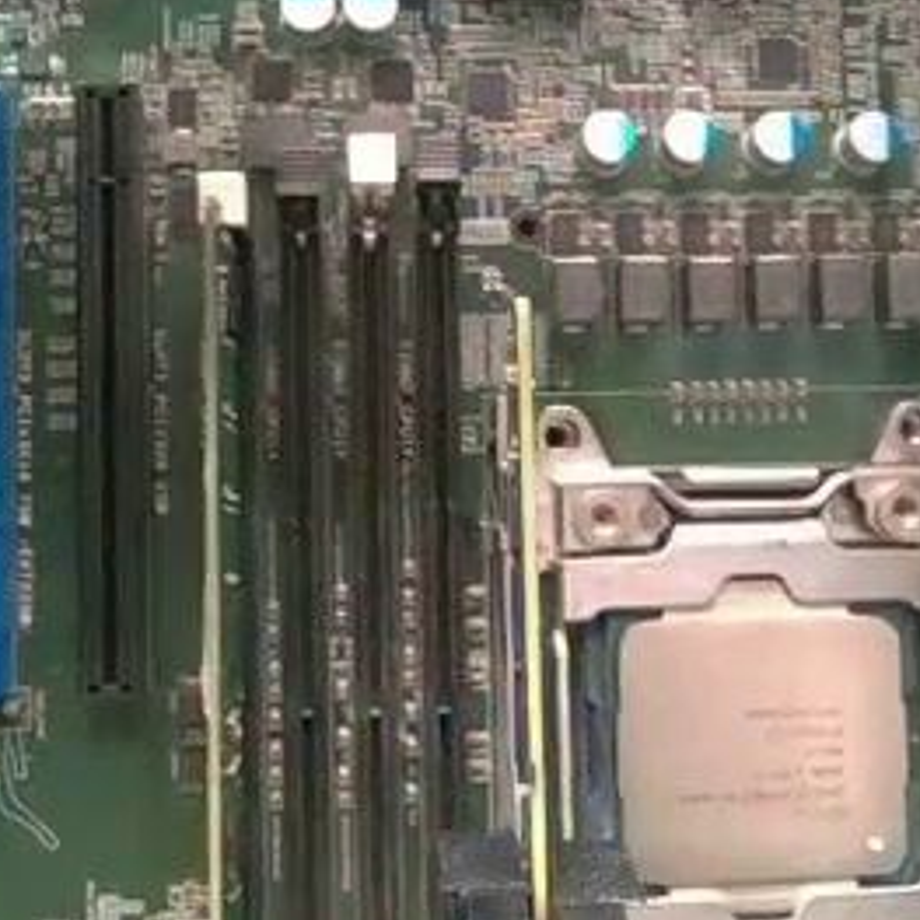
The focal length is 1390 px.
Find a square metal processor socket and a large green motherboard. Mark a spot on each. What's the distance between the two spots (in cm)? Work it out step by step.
Square metal processor socket: pixel (767, 718), depth ≈ 20.6 cm
Large green motherboard: pixel (159, 645), depth ≈ 20.8 cm
Difference across the image ≈ 9.2 cm
Depth difference = 20.8 - 20.6 = 0.2 cm
Distance = √(difference across the image² + depth difference²) = √(9.2² + 0.2²) = 9.2 cm
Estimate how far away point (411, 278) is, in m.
0.209
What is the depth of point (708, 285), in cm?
21.0
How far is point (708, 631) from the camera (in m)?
0.207
